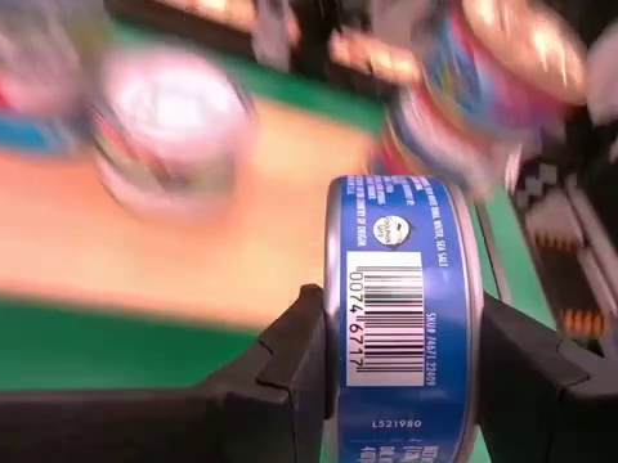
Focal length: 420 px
> hey which is further back, the spot at (401,261) or the spot at (368,166)
the spot at (368,166)
> Which is nearer to us in this shot, the spot at (243,171) or the spot at (201,284)?
the spot at (201,284)
> How far from the spot at (477,176) is the spot at (368,166)? A rough figure will do.
approx. 79 mm
> Next, the distance between the spot at (401,261) and the spot at (201,284). A rough figure will do.
approx. 187 mm
